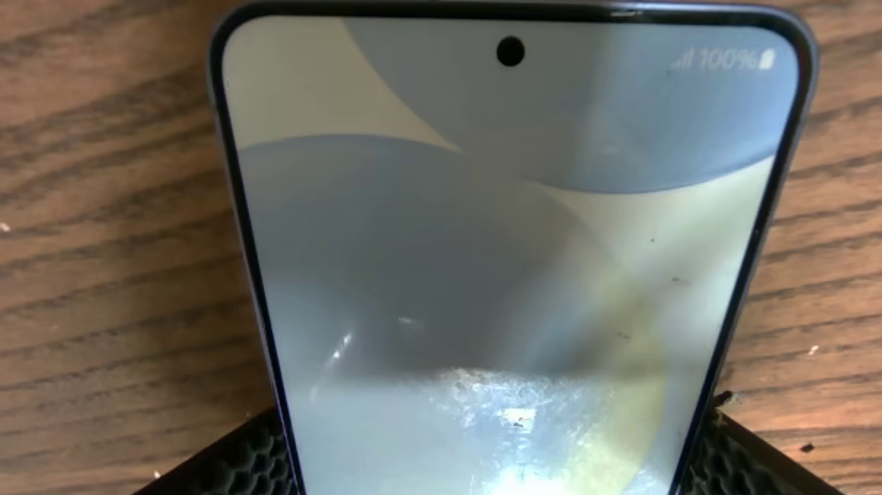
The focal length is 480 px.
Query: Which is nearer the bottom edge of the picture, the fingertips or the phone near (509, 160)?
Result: The fingertips.
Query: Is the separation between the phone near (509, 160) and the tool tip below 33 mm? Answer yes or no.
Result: No.
